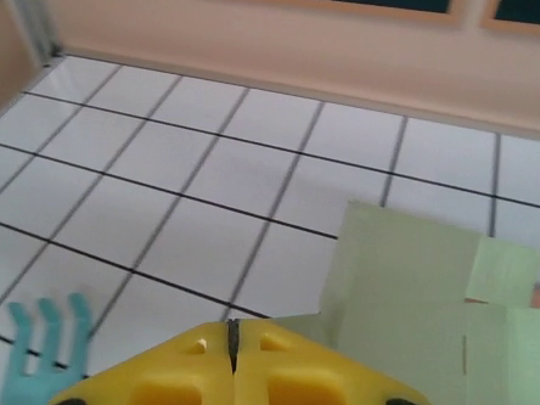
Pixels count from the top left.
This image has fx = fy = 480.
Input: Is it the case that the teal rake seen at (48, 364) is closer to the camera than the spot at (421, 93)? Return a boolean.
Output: true
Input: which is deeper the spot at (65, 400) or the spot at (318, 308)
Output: the spot at (318, 308)
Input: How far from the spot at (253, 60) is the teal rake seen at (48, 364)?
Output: 0.442 metres
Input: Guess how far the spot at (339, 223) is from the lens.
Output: 0.478 metres
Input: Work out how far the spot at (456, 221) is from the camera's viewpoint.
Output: 0.477 metres
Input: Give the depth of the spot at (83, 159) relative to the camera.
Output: 0.543 metres
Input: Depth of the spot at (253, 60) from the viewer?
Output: 0.638 metres
